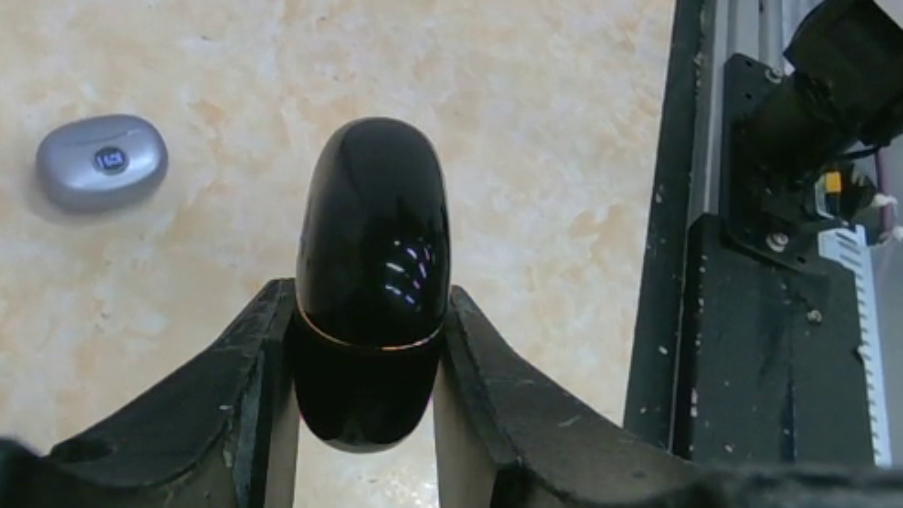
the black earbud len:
0.054m.
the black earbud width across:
0.022m.
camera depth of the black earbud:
0.110m.
